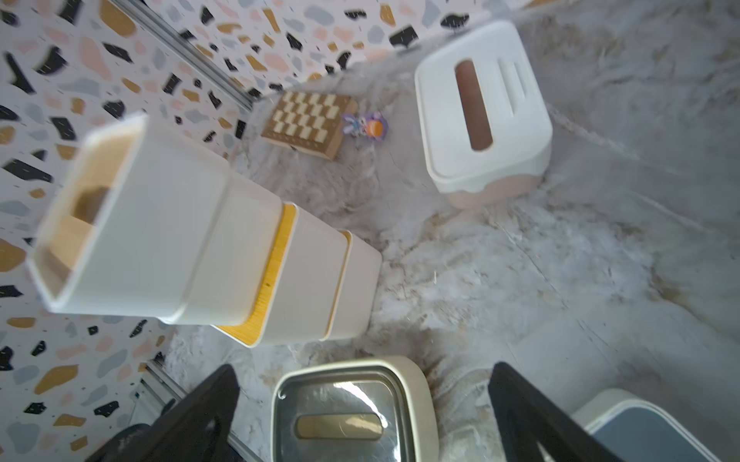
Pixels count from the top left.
A straight line from the surface at (129, 258) to the surface at (591, 254) would be 40 cm long.
From where the picture was taken, the surface at (591, 254) is about 28 cm away.
The scene depth at the surface at (129, 258) is 16 cm.
The camera sees the surface at (345, 328) at a depth of 33 cm.
